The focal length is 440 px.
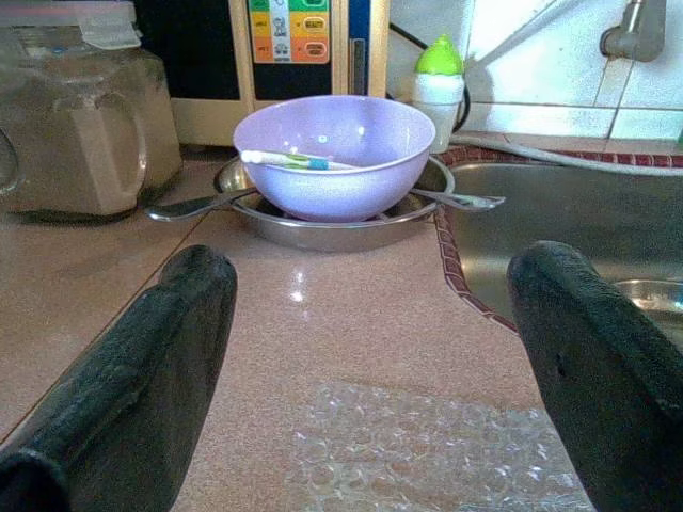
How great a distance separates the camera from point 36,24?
0.845 ft

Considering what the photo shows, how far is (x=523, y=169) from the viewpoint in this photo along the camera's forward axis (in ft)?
1.56

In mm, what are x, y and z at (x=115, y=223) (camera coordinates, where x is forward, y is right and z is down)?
(326, -175, -26)

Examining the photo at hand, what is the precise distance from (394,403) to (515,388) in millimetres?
57

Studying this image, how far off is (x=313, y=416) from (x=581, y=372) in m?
0.13

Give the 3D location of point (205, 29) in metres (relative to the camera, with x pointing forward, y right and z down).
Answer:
(0.370, -0.121, -0.198)

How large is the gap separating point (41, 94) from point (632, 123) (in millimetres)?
611

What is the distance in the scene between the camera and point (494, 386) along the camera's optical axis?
0.19 m

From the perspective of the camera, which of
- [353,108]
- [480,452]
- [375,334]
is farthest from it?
[353,108]

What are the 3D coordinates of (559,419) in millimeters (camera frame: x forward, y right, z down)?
(78, 39, 30)

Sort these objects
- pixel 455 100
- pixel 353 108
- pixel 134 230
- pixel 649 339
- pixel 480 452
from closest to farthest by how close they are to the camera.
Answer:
pixel 649 339 → pixel 480 452 → pixel 134 230 → pixel 353 108 → pixel 455 100

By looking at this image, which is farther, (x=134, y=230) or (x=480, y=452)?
(x=134, y=230)

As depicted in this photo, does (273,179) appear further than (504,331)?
Yes

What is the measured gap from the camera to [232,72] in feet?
1.26

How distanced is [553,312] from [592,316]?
0.01 metres

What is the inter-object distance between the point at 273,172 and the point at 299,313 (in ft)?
0.29

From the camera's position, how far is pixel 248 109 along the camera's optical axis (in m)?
0.40

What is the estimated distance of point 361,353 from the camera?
0.690 ft

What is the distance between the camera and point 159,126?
341mm

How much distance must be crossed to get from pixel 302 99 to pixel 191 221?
13.7cm

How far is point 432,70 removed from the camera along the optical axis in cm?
42.6

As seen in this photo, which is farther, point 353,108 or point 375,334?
point 353,108

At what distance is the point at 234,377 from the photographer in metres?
0.20
